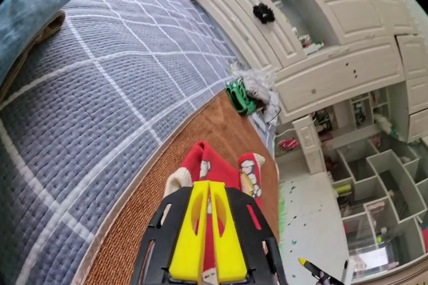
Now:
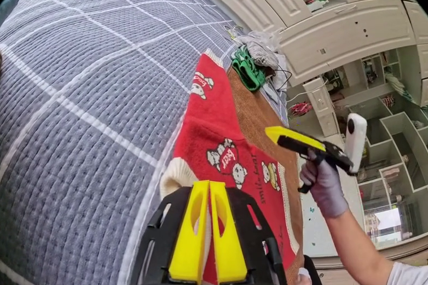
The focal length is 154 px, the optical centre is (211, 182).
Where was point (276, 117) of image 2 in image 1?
[261, 142]
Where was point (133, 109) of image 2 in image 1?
[140, 87]
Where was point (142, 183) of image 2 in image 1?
[131, 128]
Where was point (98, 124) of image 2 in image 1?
[114, 85]
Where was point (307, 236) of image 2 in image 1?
[288, 268]
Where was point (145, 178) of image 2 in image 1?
[134, 126]
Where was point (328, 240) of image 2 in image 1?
[307, 274]
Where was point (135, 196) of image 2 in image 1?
[123, 133]
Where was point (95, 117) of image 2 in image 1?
[114, 80]
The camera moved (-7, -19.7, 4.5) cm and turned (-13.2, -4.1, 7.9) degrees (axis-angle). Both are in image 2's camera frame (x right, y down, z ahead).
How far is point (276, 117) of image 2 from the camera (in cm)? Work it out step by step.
Match in image 1: (261, 142)
Lens distortion: too large to triangulate
Depth: about 119.6 cm
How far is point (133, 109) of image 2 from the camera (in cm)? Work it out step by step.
Match in image 1: (140, 87)
Lens distortion: too large to triangulate
Depth: about 31.1 cm
